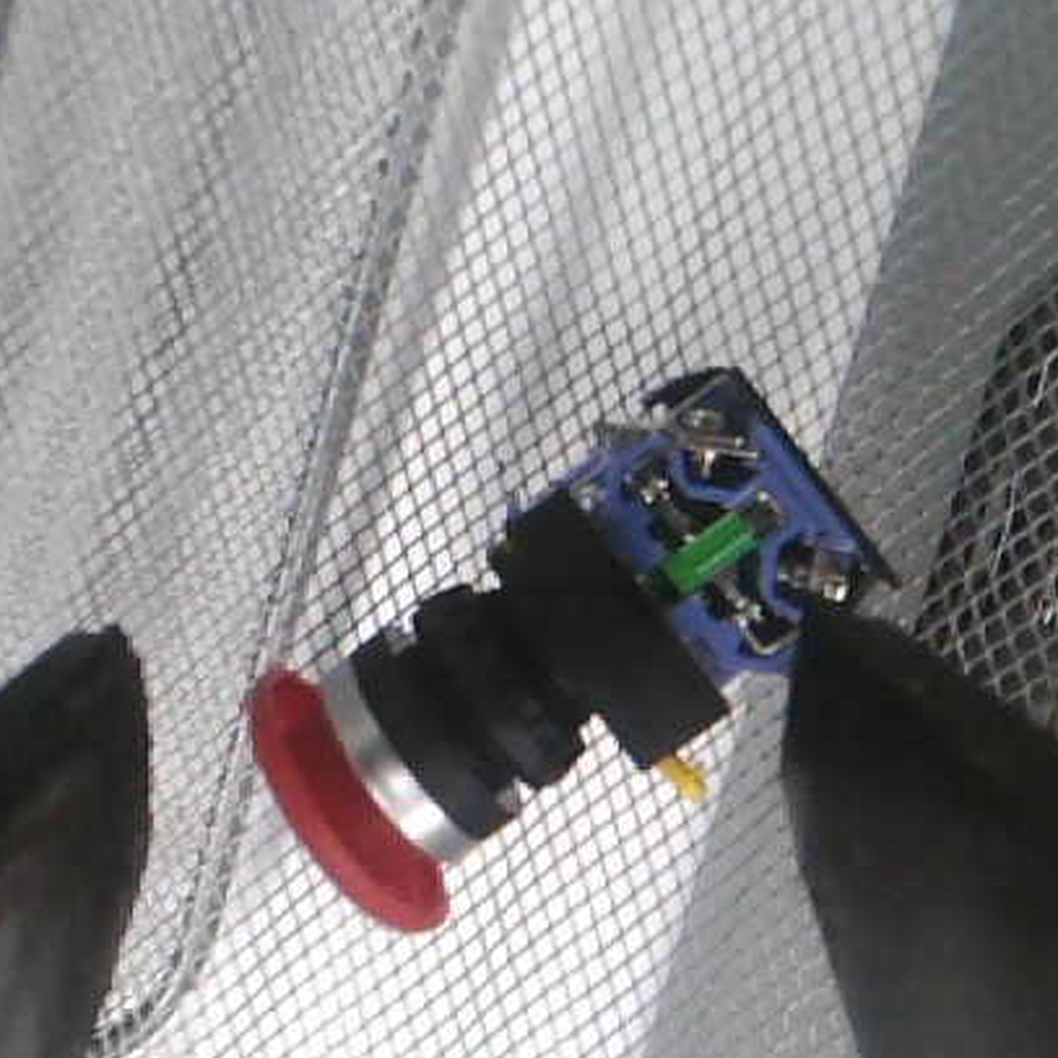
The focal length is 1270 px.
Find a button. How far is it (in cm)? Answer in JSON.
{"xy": [570, 653], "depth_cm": 18.1}
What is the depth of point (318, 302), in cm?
27.0
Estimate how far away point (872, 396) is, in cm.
25.8
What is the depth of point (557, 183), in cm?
26.6
